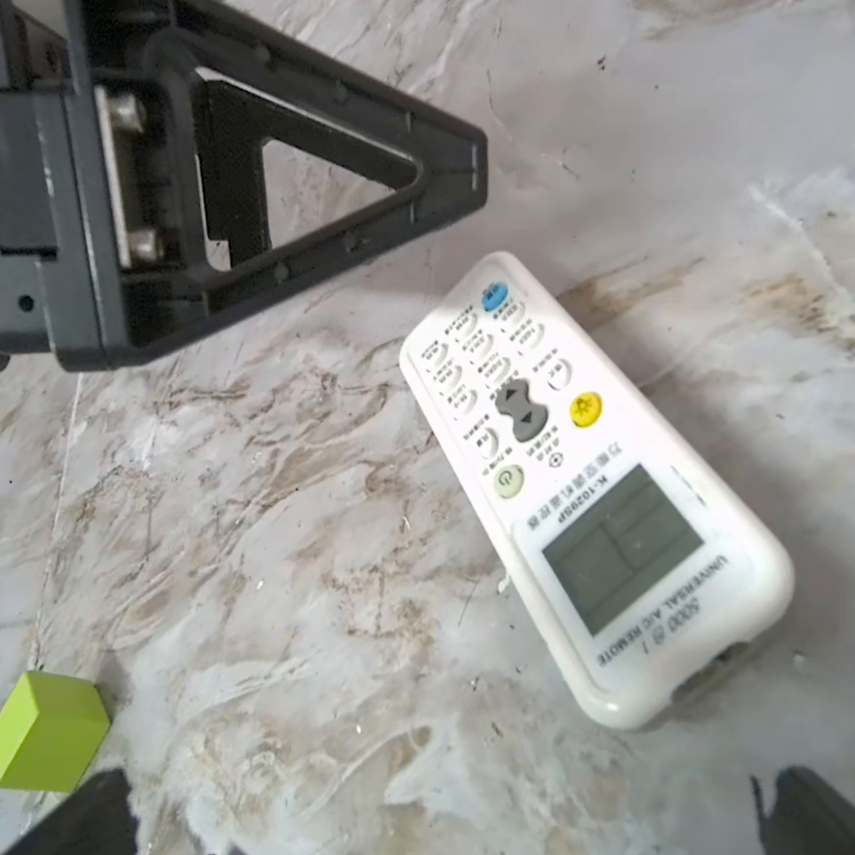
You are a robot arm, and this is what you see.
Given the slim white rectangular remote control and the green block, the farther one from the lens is the green block.
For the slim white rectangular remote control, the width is 4.8 cm.
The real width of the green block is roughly 3.9 cm.
